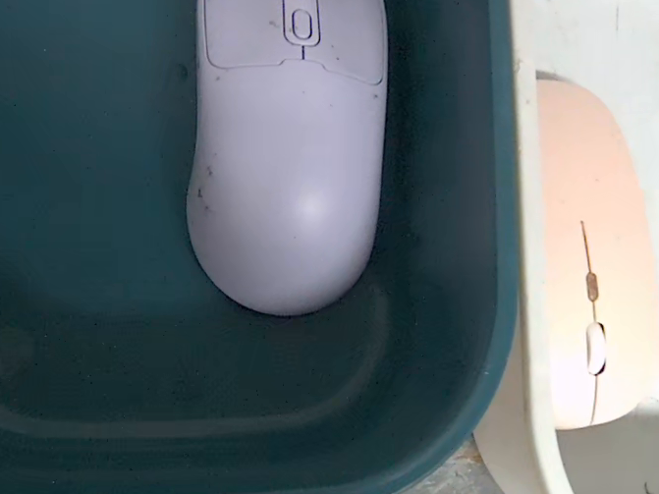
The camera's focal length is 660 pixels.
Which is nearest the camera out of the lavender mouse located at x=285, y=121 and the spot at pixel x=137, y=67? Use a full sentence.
Of the lavender mouse located at x=285, y=121 and the spot at pixel x=137, y=67, the one in front from the camera's view is the lavender mouse located at x=285, y=121.
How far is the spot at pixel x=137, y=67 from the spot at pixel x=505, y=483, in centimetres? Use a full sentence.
Taking depth into account, the spot at pixel x=137, y=67 and the spot at pixel x=505, y=483 are 16.6 centimeters apart.
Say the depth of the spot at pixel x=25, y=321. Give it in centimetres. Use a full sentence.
The spot at pixel x=25, y=321 is at a depth of 19.1 centimeters.
